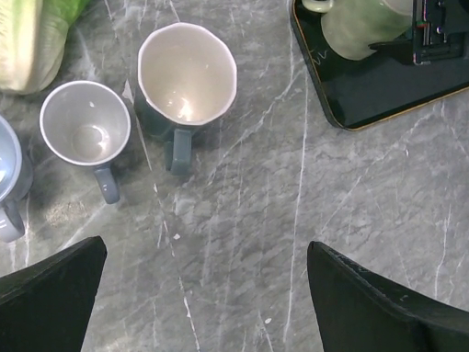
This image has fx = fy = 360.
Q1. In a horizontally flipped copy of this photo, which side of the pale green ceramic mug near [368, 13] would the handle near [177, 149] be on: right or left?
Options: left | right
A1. right

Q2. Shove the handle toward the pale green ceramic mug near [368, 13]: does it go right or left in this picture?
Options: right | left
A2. right

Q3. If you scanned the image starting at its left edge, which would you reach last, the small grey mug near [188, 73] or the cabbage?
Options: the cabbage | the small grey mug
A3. the small grey mug

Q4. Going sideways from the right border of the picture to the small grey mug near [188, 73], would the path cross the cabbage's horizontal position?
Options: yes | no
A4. no

